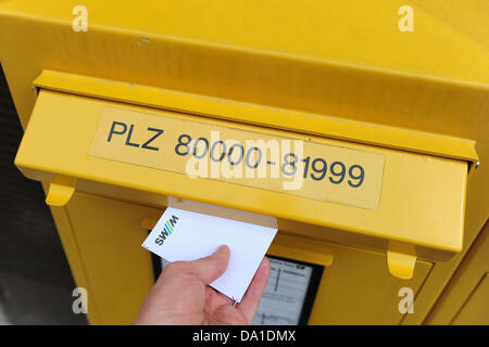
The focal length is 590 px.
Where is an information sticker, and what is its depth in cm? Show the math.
Position in the image: (240, 157)
Opposite edges: (97, 129), (381, 183)
Size in pixels = √((381 − 97)² + (183 − 129)²) = 289 px
Actual size ≈ 26.4 cm
Depth = focal length × actual size ÷ size in pixels = 590 × 26.4 ÷ 289 = 53.9 cm
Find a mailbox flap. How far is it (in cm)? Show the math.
Position in the image: (234, 148)
Opposite edges: (25, 131), (462, 209)
Size in pixels = √((462 − 25)² + (209 − 131)²) = 444 px
Actual size ≈ 40.2 cm
Depth = focal length × actual size ÷ size in pixels = 590 × 40.2 ÷ 444 = 53.4 cm
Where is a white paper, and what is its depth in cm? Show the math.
Position in the image: (208, 241)
Opposite edges: (154, 228), (261, 260)
Size in pixels = √((261 − 154)² + (260 − 228)²) = 112 px
Actual size ≈ 10.8 cm
Depth = focal length × actual size ÷ size in pixels = 590 × 10.8 ÷ 112 = 56.9 cm
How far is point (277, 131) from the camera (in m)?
0.538
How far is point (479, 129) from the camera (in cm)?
52.1
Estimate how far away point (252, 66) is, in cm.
52.0
